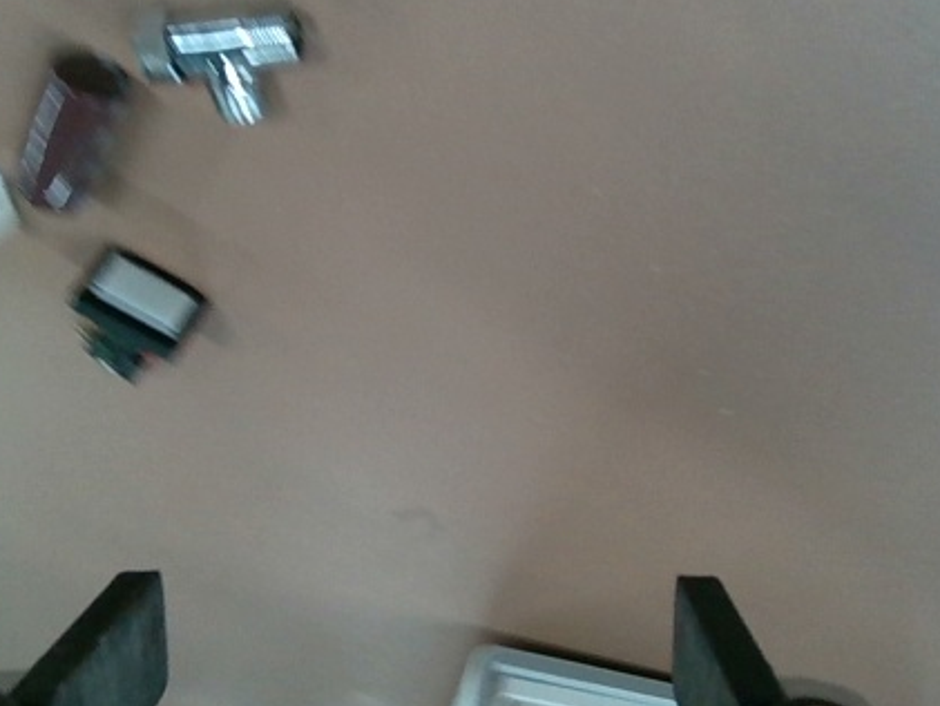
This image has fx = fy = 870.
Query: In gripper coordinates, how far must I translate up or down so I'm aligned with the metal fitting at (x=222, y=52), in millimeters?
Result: Move the gripper 135 mm up.
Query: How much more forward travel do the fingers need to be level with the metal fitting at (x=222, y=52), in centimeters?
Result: Still 15.4 cm.
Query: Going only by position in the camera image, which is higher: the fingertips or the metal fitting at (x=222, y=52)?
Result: The metal fitting at (x=222, y=52) is higher in the camera image.
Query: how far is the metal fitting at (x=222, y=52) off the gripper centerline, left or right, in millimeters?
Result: Something like 79 mm left.
